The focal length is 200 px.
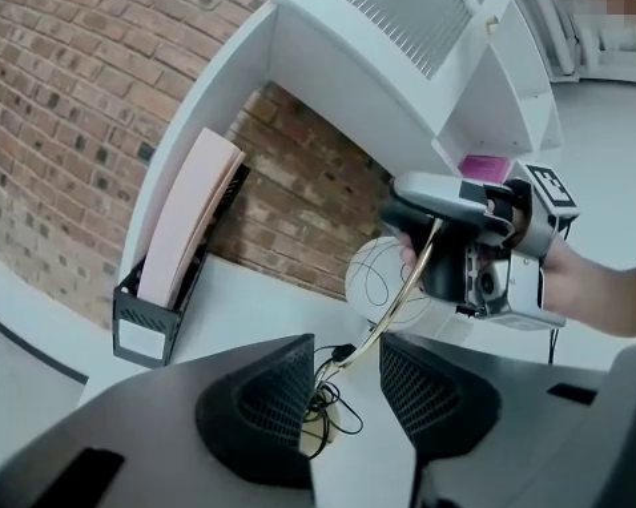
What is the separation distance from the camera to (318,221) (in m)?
0.600

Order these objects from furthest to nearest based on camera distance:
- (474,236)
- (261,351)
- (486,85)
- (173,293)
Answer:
(486,85)
(173,293)
(474,236)
(261,351)

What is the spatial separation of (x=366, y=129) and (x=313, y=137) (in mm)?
182

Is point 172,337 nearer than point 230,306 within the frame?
Yes

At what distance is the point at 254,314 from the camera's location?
20.12 inches

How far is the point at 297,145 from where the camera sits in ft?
1.605

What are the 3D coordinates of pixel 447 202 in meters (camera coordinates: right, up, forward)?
(0.097, 0.038, 0.128)

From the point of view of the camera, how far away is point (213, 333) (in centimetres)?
38.3

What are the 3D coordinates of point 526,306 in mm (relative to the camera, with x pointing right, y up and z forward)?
(153, -44, 103)

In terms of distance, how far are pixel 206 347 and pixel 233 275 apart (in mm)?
196

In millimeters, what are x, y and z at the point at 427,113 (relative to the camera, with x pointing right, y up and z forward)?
(153, 202, 221)

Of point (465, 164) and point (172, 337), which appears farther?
point (465, 164)

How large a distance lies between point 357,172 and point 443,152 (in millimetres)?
316

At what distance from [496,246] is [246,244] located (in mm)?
558

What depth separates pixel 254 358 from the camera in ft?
0.249

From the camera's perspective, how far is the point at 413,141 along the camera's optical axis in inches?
11.61

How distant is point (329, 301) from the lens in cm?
61.8

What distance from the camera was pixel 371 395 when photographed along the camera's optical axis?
43.1 cm

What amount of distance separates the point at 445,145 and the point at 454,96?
38.4cm

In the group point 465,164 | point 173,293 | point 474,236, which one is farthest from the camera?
point 465,164

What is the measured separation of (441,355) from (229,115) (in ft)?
1.441

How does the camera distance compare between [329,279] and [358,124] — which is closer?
[358,124]

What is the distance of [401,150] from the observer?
35.6 centimetres
